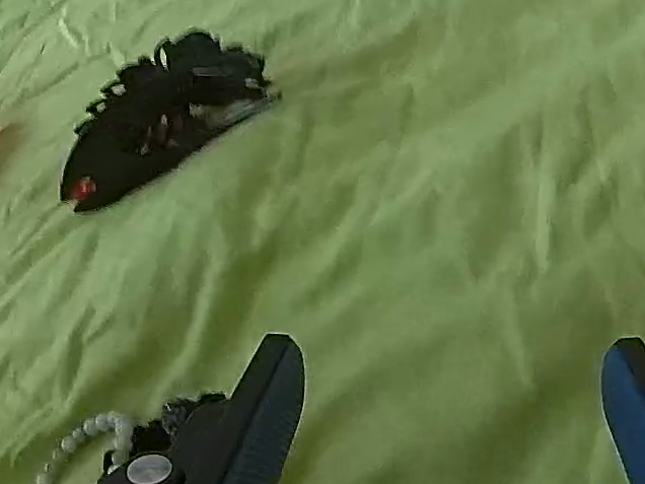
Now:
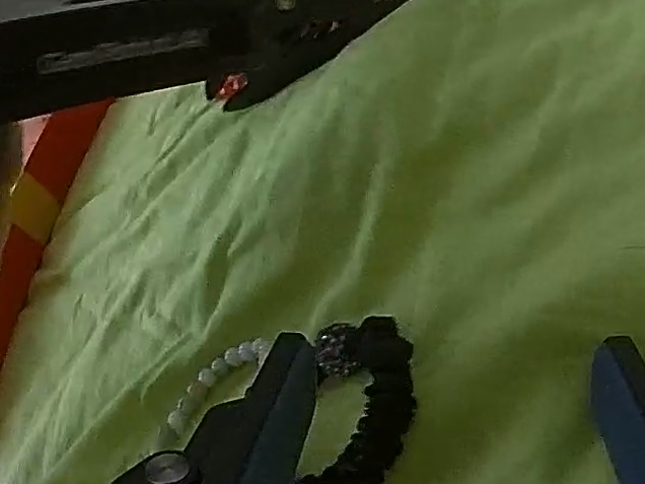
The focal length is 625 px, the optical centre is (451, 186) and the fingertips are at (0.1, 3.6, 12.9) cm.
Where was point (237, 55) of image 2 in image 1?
[89, 158]
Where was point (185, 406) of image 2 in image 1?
[51, 469]
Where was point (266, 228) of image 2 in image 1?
[117, 317]
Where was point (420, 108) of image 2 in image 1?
[243, 221]
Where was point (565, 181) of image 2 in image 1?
[359, 285]
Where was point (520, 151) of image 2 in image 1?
[323, 260]
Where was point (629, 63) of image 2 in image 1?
[414, 189]
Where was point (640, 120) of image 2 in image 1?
[420, 236]
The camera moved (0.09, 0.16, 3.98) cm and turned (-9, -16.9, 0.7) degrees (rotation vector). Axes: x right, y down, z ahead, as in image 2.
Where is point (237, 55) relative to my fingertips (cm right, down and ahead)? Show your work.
Match in image 1: (89, 158)
Lens distortion: too large to triangulate
Depth ~ 12.6 cm
Right of the camera ~ -4.6 cm
Down from the camera ~ -2.8 cm
Offset = (right, down, depth) - fingertips = (-4.6, -2.8, 12.6) - (0.1, 3.6, 12.9) = (-4.7, -6.4, -0.3) cm
Between the fingers? no
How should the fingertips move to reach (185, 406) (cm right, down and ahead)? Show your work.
Match in image 1: (51, 469)
Lens distortion: too large to triangulate
Depth ~ 16.5 cm
Right of the camera ~ -7.9 cm
Down from the camera ~ 6.5 cm
Offset = (right, down, depth) - fingertips = (-7.9, 6.5, 16.5) - (0.1, 3.6, 12.9) = (-8.0, 2.9, 3.6) cm
Between the fingers? no
